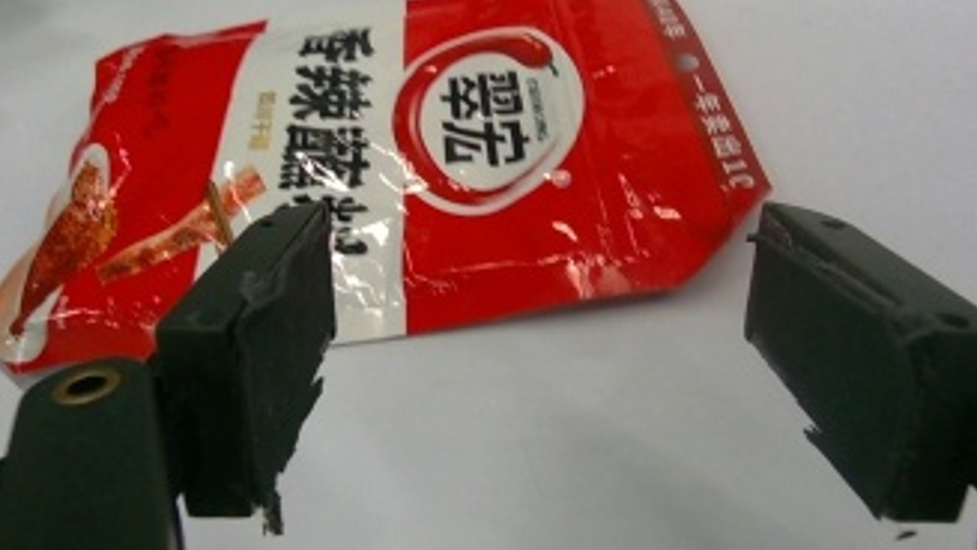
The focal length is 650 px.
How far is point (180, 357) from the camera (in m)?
0.066
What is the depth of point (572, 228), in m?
0.181
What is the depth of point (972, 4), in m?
0.230
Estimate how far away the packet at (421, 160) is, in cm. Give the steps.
True size ≈ 21.4 cm
Opposite edges: (47, 228), (729, 106)
Size in the image = sqrt((729 - 47)^2 + (228 - 106)^2) = 693 px
Distance = focal length * true size / size in the image = 650 * 21.4 / 693 = 20.1 cm
